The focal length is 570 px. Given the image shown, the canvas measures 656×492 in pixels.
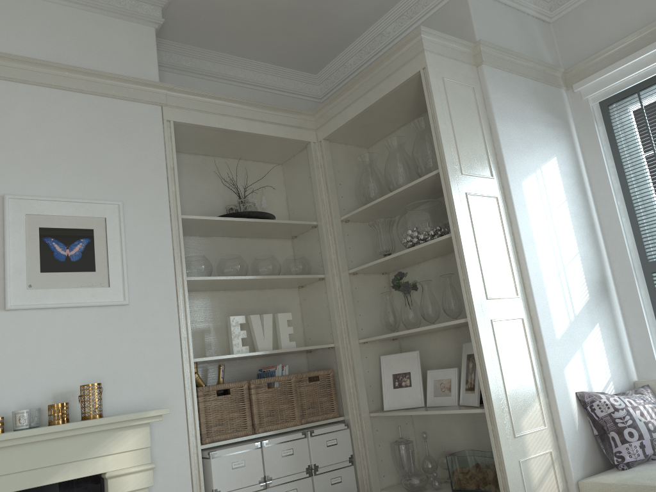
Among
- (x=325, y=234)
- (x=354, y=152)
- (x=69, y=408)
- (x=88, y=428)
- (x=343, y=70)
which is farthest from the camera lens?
(x=343, y=70)

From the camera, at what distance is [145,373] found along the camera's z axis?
8.47 ft

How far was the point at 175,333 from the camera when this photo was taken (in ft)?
8.89

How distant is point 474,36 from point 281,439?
7.71 feet

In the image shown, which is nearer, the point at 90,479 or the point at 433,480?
the point at 90,479

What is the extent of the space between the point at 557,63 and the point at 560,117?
0.40 m

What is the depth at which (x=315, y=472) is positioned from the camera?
2.92 m

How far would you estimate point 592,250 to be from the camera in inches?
125

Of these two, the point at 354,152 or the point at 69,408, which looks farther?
the point at 354,152

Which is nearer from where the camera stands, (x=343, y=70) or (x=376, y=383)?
(x=376, y=383)

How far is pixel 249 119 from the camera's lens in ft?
10.7

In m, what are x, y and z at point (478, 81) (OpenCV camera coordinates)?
(0.80, -0.87, 3.01)

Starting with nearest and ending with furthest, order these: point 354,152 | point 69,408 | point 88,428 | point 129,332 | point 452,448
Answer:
point 88,428 → point 69,408 → point 129,332 → point 452,448 → point 354,152

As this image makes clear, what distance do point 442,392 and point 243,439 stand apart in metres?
1.05

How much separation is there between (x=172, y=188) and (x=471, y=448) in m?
2.07

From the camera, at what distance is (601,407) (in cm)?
270

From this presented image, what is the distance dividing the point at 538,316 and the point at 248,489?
5.28ft

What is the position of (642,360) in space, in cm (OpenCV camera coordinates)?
(171, 63, 310)

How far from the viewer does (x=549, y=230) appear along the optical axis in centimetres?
297

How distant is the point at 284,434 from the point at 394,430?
691mm

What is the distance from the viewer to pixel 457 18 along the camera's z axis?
10.4 ft

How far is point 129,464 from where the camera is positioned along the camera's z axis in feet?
7.52

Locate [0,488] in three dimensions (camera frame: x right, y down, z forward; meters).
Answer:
(-1.17, 0.87, 2.03)
